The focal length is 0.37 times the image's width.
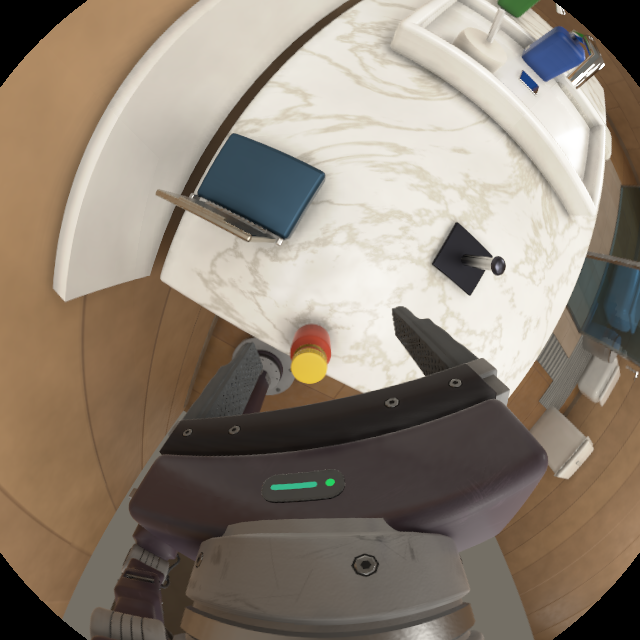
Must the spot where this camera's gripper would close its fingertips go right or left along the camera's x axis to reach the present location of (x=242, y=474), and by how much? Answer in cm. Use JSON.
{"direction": "left", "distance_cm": 2.3}

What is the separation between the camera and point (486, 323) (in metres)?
0.391

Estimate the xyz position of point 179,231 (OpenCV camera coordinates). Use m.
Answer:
(-0.244, -0.154, 0.345)

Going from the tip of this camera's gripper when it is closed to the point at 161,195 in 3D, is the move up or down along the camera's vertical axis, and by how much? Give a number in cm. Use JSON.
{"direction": "up", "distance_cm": 14.5}

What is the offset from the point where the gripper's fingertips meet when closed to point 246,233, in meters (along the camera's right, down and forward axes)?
(-0.071, -0.095, 0.018)

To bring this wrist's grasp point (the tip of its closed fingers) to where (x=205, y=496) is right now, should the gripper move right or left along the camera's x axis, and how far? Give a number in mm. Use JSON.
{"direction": "left", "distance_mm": 32}

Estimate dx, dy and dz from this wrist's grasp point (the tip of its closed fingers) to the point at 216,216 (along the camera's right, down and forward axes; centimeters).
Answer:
(-10.2, -11.4, 1.3)

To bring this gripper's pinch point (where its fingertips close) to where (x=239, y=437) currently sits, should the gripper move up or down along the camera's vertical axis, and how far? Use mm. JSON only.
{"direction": "down", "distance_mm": 21}

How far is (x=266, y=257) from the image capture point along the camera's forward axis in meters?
0.361

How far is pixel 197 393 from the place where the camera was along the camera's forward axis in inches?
53.74

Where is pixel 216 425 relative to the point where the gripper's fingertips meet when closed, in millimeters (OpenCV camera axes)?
(-40, 22, -112)

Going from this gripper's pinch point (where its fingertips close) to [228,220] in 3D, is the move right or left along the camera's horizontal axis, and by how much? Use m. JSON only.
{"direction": "left", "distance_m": 0.098}

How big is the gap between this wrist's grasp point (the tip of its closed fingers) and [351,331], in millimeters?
219

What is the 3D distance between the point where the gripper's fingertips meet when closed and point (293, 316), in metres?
0.212

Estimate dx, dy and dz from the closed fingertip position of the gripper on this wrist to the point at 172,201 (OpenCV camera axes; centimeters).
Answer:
(-15.4, -13.6, 0.5)

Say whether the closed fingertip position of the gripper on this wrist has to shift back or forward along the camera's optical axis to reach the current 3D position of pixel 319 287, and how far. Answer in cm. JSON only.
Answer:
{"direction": "forward", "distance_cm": 19.1}

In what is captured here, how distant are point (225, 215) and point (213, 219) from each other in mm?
65

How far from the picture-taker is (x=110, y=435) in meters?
0.456

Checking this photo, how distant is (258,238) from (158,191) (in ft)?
0.417

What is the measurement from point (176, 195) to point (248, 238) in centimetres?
11.0
